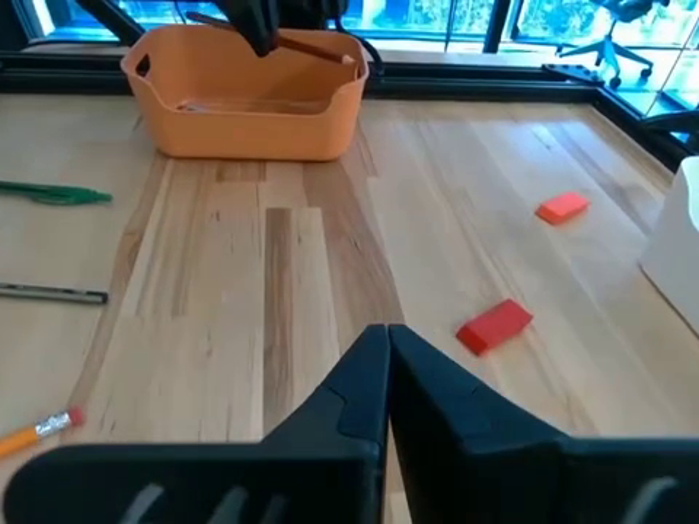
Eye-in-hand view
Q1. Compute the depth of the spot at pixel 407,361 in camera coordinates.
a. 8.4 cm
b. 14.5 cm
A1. a.

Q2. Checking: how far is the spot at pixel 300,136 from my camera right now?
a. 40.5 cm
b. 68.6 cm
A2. a.

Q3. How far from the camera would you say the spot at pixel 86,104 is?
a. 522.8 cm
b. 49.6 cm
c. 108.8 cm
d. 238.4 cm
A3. b.

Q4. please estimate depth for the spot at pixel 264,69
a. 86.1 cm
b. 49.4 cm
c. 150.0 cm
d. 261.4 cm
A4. b.

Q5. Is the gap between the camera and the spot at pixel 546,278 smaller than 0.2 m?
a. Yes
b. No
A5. b.

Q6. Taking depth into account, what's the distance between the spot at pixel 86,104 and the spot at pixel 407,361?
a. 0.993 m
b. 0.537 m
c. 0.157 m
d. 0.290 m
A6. b.

